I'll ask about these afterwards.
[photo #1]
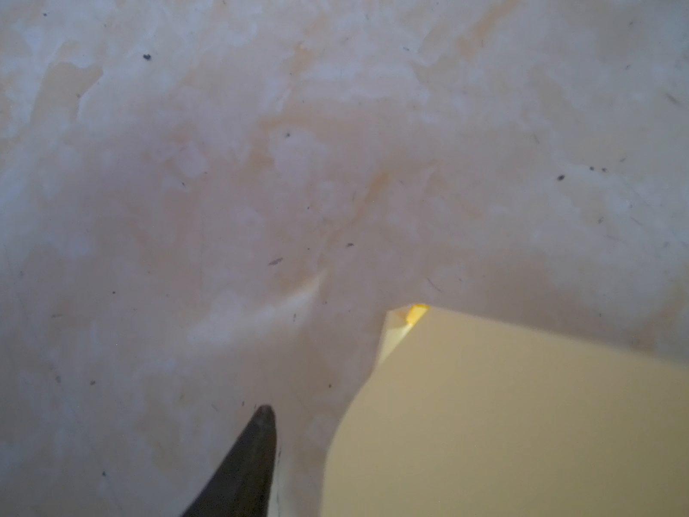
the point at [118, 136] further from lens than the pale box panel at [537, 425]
Yes
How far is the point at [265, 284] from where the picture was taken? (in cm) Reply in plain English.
Maybe 12.9 cm.
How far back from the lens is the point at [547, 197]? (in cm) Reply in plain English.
About 13.3 cm from the camera.
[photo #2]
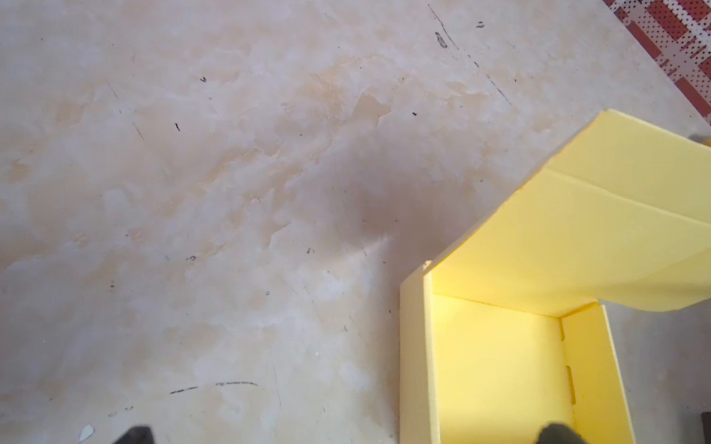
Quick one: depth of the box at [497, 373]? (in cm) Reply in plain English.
Close to 30.8 cm.
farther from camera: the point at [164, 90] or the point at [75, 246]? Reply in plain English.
the point at [164, 90]
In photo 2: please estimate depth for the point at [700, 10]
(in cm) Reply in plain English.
I'd say 61.5 cm.
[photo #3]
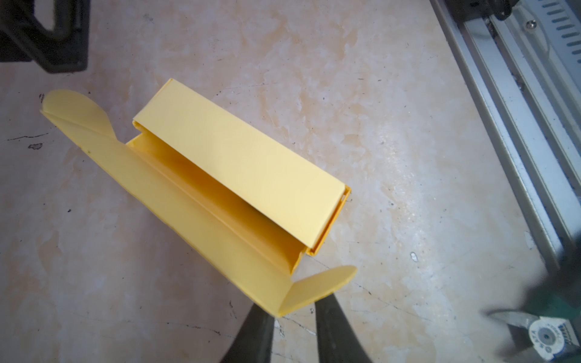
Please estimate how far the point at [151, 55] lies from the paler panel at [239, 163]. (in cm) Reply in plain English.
About 29.3 cm, straight-line.
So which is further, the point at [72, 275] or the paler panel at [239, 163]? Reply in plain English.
Looks like the point at [72, 275].
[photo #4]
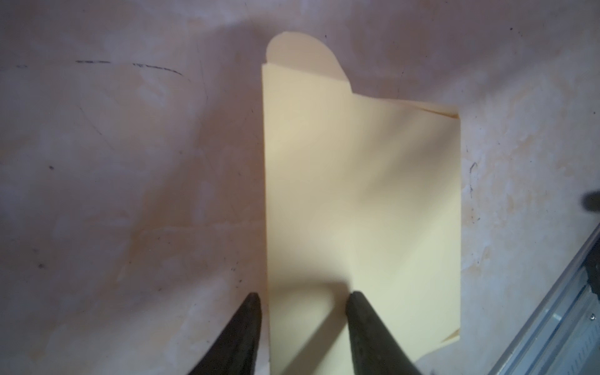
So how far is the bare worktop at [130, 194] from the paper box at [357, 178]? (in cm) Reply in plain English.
12.2 cm
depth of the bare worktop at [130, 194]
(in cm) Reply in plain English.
The bare worktop at [130, 194] sits about 11.6 cm away.
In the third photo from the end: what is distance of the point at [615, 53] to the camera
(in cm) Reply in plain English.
Maybe 58.8 cm.
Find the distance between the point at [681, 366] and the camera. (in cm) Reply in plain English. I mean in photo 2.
The point at [681, 366] sits about 38.0 cm away.
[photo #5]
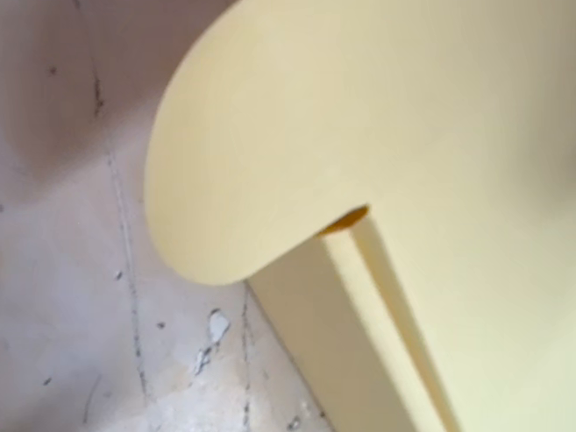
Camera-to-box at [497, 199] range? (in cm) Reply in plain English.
Looks like 13.1 cm.
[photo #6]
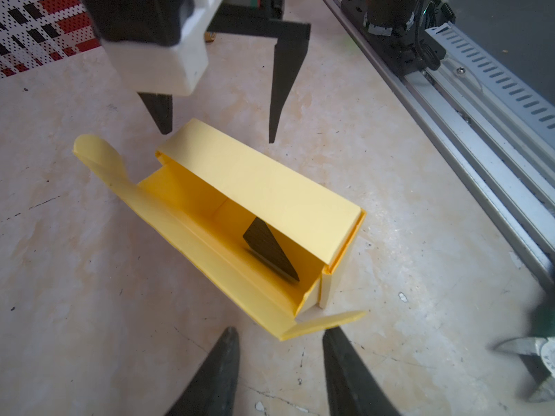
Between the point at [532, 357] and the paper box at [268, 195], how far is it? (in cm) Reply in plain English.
Straight line: 22.3 cm.
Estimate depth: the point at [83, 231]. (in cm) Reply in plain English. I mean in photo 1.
Roughly 13.2 cm.
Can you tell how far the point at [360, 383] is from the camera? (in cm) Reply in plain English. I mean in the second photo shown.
Close to 27.0 cm.
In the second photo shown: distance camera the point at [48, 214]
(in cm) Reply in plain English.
24.4 cm, roughly.
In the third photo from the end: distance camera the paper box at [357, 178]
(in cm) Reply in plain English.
It's roughly 9.6 cm from the lens.
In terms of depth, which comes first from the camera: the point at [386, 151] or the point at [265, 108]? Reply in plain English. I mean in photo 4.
Looks like the point at [265, 108].
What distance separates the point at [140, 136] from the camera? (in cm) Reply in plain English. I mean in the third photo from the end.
I'd estimate 11.7 cm.
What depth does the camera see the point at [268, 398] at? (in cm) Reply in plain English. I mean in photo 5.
15.3 cm or so.
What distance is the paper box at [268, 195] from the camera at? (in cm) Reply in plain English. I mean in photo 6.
Its depth is about 14.3 cm.
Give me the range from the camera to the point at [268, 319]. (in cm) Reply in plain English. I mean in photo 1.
The depth is 12.7 cm.
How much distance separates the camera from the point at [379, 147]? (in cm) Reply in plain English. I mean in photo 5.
Close to 11.1 cm.
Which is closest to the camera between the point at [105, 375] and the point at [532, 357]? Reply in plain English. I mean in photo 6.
I'd say the point at [532, 357].
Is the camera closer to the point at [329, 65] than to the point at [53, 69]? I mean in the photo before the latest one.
Yes
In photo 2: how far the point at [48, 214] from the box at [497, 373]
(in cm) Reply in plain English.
Roughly 31.2 cm.
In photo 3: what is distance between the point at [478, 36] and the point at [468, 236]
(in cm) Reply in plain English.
22.4 cm or so.
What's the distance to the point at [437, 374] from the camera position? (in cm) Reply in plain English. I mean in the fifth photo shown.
Looks like 12.3 cm.
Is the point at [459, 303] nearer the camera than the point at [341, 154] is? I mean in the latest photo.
Yes
